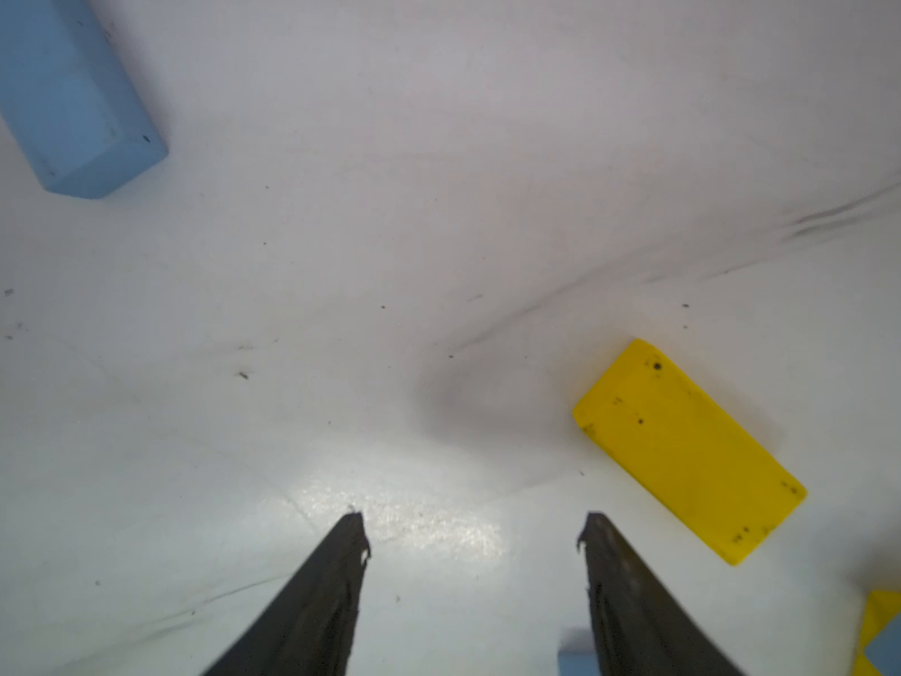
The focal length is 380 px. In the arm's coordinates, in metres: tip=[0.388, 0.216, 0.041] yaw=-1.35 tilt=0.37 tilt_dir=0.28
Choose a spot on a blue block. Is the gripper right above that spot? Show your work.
Blue block: pixel (61, 90)
Where the gripper would land: (475, 479)
Gap right in the picture ≈ -0.109 m
Gap up in the picture ≈ 0.107 m
Picture right, in the arm's axes = (cos(yaw), sin(yaw)) = (cos(-1.35), sin(-1.35)) = (0.219, -0.976)
Picture up, in the arm's axes = (-sin(yaw), cos(yaw)) = (0.976, 0.219)
Move = gap right · picture right + gap up · picture up = -0.109 · (0.219, -0.976) + 0.107 · (0.976, 0.219) = (0.081, 0.130) m
New position = tip + move = (0.388, 0.216) + (0.081, 0.130) = (0.469, 0.346) m
Distance to move = √(0.081² + 0.130²) = 0.153 m
Lined up (within 0.02 m)? 0.153 ≥ 0.02, so no
